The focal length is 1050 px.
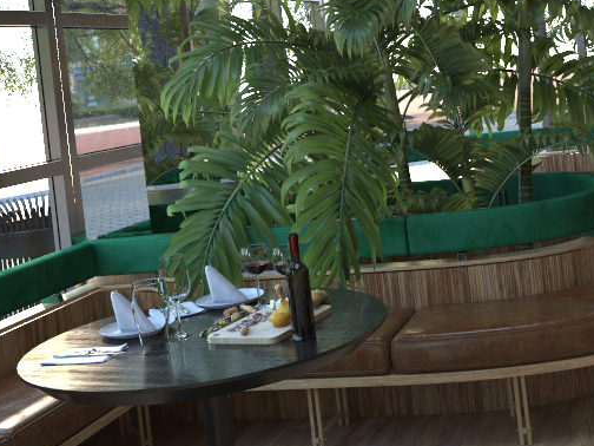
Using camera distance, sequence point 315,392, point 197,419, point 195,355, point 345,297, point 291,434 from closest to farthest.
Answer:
point 195,355, point 345,297, point 315,392, point 291,434, point 197,419

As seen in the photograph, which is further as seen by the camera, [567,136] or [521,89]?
[521,89]

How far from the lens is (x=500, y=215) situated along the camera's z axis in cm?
437

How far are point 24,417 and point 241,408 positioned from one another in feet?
4.40

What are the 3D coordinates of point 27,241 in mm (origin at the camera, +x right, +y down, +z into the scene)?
(-1190, 68, 4884)

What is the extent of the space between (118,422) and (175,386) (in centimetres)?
243

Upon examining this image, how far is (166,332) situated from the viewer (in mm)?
3109

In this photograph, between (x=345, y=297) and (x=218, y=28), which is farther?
(x=218, y=28)

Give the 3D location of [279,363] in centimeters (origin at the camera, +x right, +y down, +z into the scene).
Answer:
(-4, 36, 284)

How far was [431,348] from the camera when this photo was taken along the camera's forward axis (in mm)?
4019

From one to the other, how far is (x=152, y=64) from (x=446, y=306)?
1850 millimetres

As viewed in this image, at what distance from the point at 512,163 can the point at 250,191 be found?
122 centimetres

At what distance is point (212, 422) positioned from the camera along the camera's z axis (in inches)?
131

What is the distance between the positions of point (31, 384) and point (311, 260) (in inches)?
57.4

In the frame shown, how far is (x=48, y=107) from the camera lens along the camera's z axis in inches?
198

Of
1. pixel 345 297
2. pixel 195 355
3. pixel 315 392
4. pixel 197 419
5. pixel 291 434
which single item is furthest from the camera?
pixel 197 419

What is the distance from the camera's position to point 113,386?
113 inches

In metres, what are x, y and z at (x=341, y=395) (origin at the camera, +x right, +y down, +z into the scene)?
(0.20, 0.74, 4.71)

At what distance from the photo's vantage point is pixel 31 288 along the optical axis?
14.9ft

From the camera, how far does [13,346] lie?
14.6 ft

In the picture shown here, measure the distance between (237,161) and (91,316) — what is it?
96 centimetres

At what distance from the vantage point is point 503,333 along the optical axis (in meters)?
3.96

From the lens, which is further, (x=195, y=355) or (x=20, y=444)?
(x=20, y=444)
